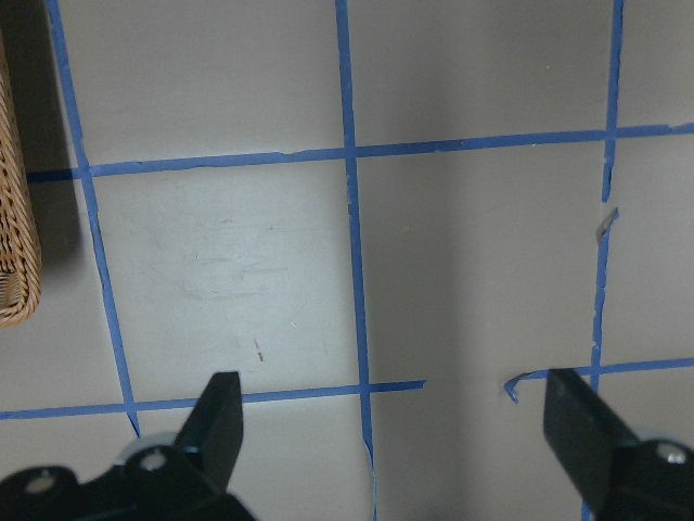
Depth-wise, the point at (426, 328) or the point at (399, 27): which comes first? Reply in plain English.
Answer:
In the comparison between the point at (426, 328) and the point at (399, 27), the closer to the camera is the point at (399, 27).
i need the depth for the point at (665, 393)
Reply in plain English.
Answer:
The camera is separated from the point at (665, 393) by 20.8 inches.
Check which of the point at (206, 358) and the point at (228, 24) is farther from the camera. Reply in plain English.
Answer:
Between the point at (206, 358) and the point at (228, 24), the one lying at greater depth is the point at (206, 358).
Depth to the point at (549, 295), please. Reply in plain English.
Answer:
The scene depth at the point at (549, 295) is 19.5 inches.
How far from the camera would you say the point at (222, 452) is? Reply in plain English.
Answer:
The distance between the camera and the point at (222, 452) comes out to 4.9 inches.
